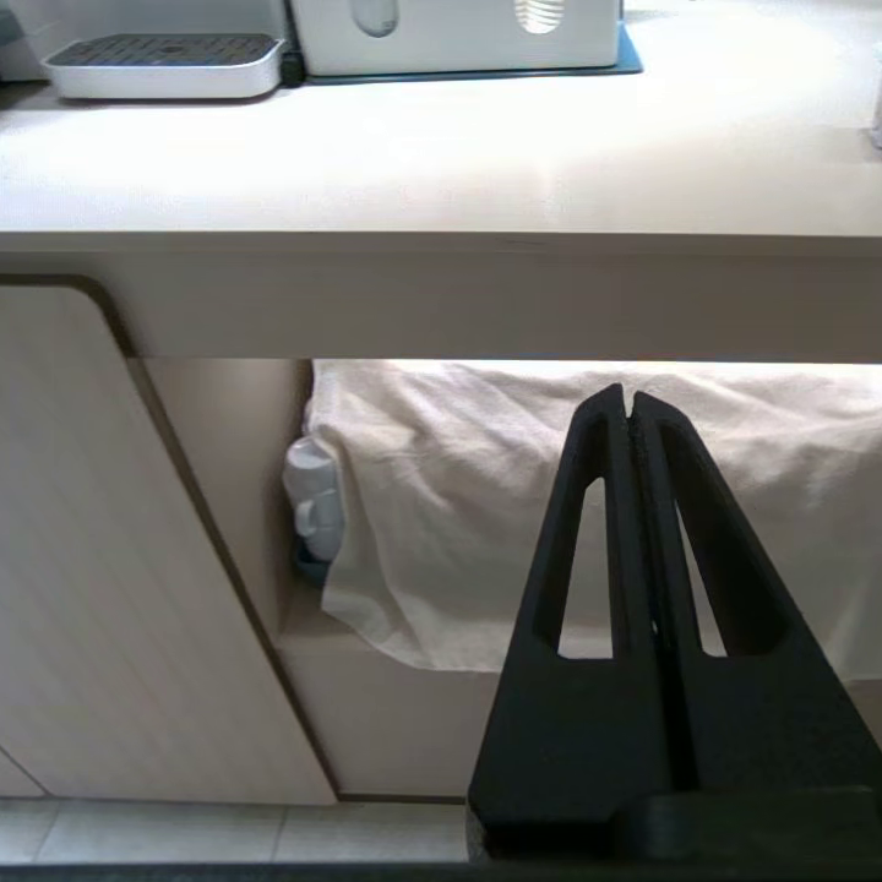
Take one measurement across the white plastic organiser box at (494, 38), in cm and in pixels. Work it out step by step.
Physical size ≈ 27.4 cm
Opposite edges: (299, 38), (618, 38)
Size in the image = 618 - 299 = 319 px
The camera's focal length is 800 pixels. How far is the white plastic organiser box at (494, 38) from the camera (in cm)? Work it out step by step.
Depth = focal length · physical size / size in the image = 800 · 27.4 / 319 = 68.7 cm
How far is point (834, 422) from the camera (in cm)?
80.8
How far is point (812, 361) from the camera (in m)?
0.561
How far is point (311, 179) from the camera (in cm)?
55.5
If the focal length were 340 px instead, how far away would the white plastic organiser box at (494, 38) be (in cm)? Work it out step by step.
Depth = focal length · physical size / size in the image = 340 · 27.4 / 319 = 29.2 cm
